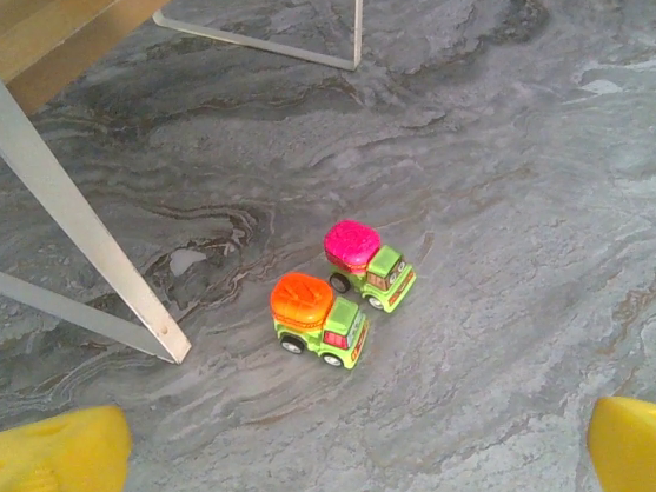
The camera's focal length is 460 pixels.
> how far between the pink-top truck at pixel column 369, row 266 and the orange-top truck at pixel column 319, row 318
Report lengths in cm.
Just about 4.1 cm.
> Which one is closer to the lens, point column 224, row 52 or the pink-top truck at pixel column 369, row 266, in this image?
Pretty sure it's the pink-top truck at pixel column 369, row 266.
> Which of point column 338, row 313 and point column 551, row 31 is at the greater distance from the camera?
Point column 551, row 31 is more distant.
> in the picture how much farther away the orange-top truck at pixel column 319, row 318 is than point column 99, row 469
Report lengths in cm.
By about 13.9 cm.
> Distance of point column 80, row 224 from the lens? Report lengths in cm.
It's roughly 15.6 cm from the lens.
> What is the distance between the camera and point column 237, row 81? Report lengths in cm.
About 39.4 cm from the camera.
